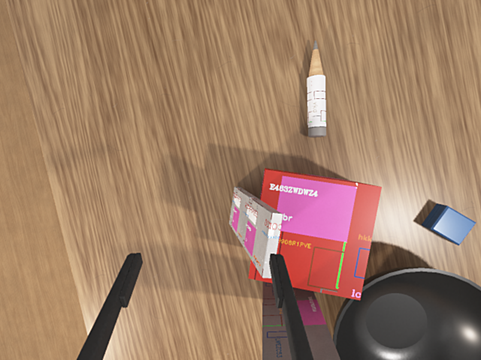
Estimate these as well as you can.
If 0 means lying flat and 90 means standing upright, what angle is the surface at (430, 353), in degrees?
About 35 degrees

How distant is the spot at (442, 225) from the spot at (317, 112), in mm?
About 173 millimetres

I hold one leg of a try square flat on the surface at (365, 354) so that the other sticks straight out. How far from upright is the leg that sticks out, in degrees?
About 36 degrees

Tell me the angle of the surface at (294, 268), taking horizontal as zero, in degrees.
About 0 degrees

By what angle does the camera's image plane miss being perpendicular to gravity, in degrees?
About 6 degrees

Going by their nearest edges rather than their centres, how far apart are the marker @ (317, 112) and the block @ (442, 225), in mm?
About 141 millimetres

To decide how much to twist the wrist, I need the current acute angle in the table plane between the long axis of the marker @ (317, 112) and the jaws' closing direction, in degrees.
About 88 degrees

